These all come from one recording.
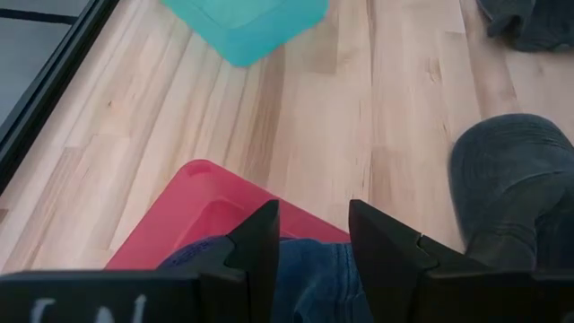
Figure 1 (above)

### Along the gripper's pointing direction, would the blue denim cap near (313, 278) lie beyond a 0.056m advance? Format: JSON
{"value": false}

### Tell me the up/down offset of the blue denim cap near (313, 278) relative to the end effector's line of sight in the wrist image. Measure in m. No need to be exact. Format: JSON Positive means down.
{"down_m": 0.06}

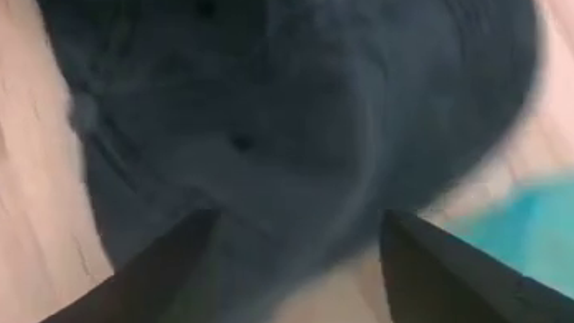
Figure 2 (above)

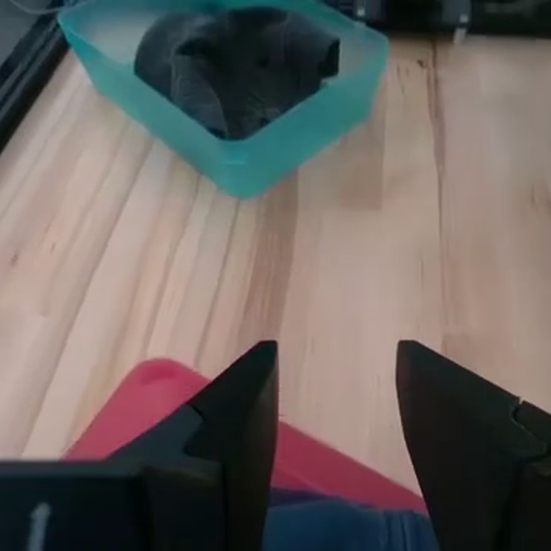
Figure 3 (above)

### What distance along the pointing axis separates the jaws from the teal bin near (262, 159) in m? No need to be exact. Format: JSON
{"value_m": 0.31}

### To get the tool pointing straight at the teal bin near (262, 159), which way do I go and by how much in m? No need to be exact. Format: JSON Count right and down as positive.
{"right_m": -0.04, "down_m": -0.01}

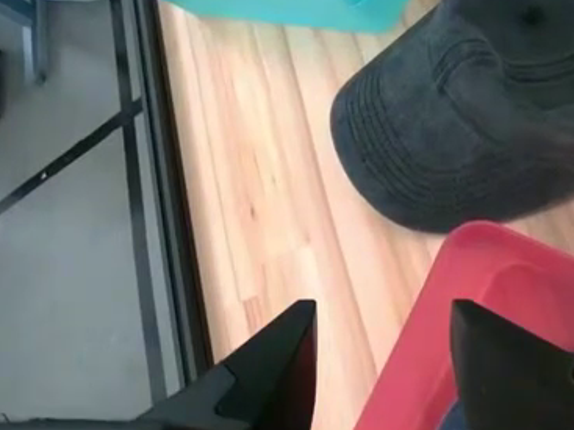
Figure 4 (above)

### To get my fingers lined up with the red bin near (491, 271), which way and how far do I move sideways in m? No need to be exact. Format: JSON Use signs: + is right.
{"right_m": 0.07}

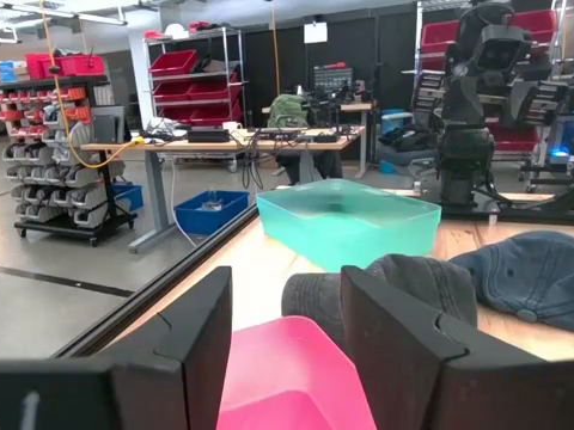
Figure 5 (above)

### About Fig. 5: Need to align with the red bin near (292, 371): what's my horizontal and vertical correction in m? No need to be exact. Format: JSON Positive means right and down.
{"right_m": 0.02, "down_m": 0.18}

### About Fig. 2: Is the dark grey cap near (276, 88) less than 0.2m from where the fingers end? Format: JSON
{"value": true}

